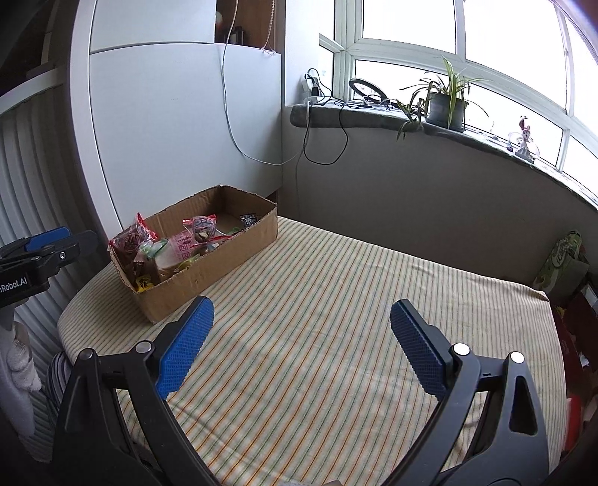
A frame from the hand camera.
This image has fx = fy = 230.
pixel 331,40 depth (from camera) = 0.85 m
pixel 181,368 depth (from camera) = 0.07 m
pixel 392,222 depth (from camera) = 0.73 m
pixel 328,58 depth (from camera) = 1.03 m
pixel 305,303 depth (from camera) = 0.29 m
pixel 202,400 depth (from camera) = 0.17 m
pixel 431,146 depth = 0.56 m
